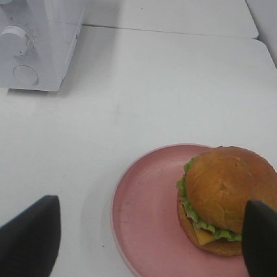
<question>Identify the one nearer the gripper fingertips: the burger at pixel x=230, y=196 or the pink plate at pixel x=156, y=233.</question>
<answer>burger</answer>
